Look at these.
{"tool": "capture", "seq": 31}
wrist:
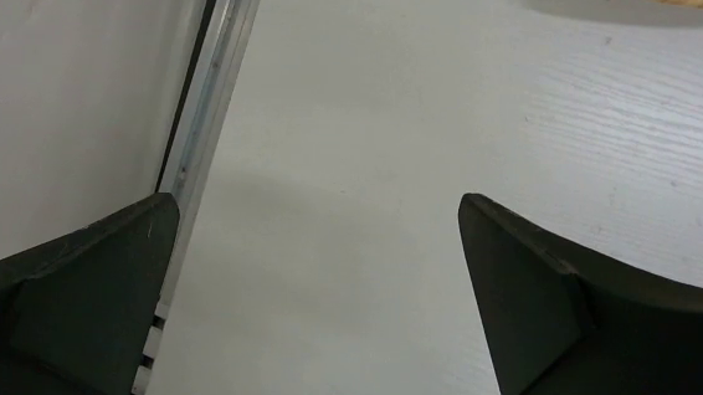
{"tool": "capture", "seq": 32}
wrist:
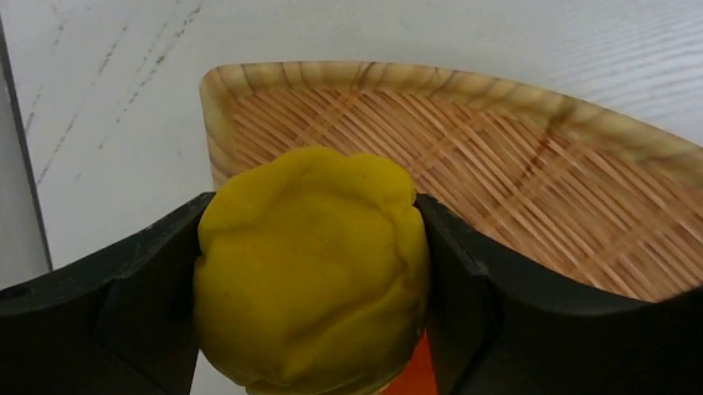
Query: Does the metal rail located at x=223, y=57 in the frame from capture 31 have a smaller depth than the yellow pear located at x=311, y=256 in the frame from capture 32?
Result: no
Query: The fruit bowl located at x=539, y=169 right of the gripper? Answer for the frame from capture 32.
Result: yes
